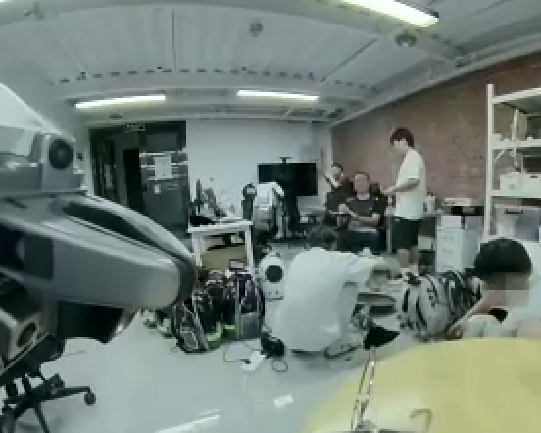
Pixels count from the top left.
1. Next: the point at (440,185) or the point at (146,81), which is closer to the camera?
the point at (440,185)
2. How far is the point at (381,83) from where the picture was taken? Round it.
~4.7 metres
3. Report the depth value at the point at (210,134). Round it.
~6.2 metres
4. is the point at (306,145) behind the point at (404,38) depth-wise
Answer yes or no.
yes
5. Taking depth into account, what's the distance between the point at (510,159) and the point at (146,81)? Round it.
~4.7 metres
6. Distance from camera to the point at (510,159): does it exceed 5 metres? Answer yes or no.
no
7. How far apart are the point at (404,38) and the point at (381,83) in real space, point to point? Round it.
~2.3 metres
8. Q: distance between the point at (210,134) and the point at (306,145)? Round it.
~1.9 metres
